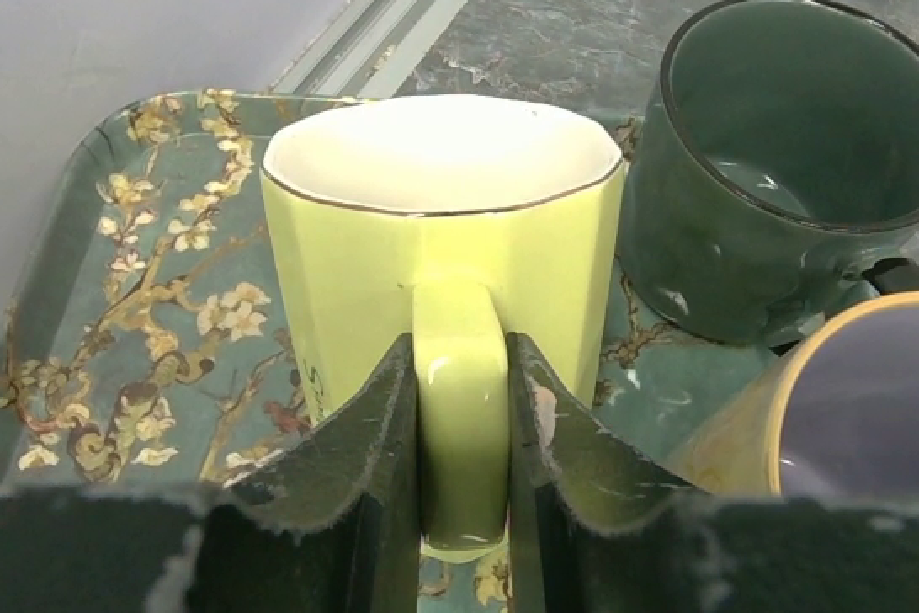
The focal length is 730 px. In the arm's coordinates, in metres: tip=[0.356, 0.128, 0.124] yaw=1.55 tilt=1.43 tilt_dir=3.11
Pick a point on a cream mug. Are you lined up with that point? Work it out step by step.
Cream mug: at (446, 250)
Spot straight below the gripper: (466, 352)
Gap right in the picture: about -0.004 m
Gap up in the picture: about 0.010 m
Picture right, in the arm's axes = (cos(yaw), sin(yaw)) = (cos(1.55), sin(1.55)) = (0.021, 1.000)
Picture up, in the arm's axes = (-sin(yaw), cos(yaw)) = (-1.000, 0.021)
Move = gap right * picture right + gap up * picture up = -0.004 * (0.021, 1.000) + 0.010 * (-1.000, 0.021) = (-0.010, -0.004) m
Target = tip + move = (0.356, 0.128) + (-0.010, -0.004) = (0.346, 0.124) m
Length of the move = sqrt((-0.010)^2 + (-0.004)^2) = 0.011 m
Lined up (within 0.02 m)? 0.011 < 0.02, so yes
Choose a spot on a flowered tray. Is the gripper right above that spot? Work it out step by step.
Flowered tray: at (140, 381)
Spot straight below the gripper: (466, 352)
Gap right in the picture: about -0.113 m
Gap up in the picture: about 0.036 m, ignoring height (the point only appears below the landing spot because of the viewpoint)
Picture right, in the arm's axes = (cos(yaw), sin(yaw)) = (cos(1.55), sin(1.55)) = (0.021, 1.000)
Picture up, in the arm's axes = (-sin(yaw), cos(yaw)) = (-1.000, 0.021)
Move = gap right * picture right + gap up * picture up = -0.113 * (0.021, 1.000) + 0.036 * (-1.000, 0.021) = (-0.038, -0.112) m
Target = tip + move = (0.356, 0.128) + (-0.038, -0.112) = (0.318, 0.016) m
Length of the move = sqrt((-0.038)^2 + (-0.112)^2) = 0.118 m
Lined up (within 0.02 m)? 0.118 >= 0.02, so no
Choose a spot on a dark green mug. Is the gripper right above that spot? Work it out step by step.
Dark green mug: at (803, 133)
Spot straight below the gripper: (466, 352)
Gap right in the picture: about 0.125 m
Gap up in the picture: about 0.115 m
Picture right, in the arm's axes = (cos(yaw), sin(yaw)) = (cos(1.55), sin(1.55)) = (0.021, 1.000)
Picture up, in the arm's axes = (-sin(yaw), cos(yaw)) = (-1.000, 0.021)
Move = gap right * picture right + gap up * picture up = 0.125 * (0.021, 1.000) + 0.115 * (-1.000, 0.021) = (-0.112, 0.127) m
Target = tip + move = (0.356, 0.128) + (-0.112, 0.127) = (0.244, 0.255) m
Length of the move = sqrt((-0.112)^2 + 0.127^2) = 0.169 m
Lined up (within 0.02 m)? 0.169 >= 0.02, so no
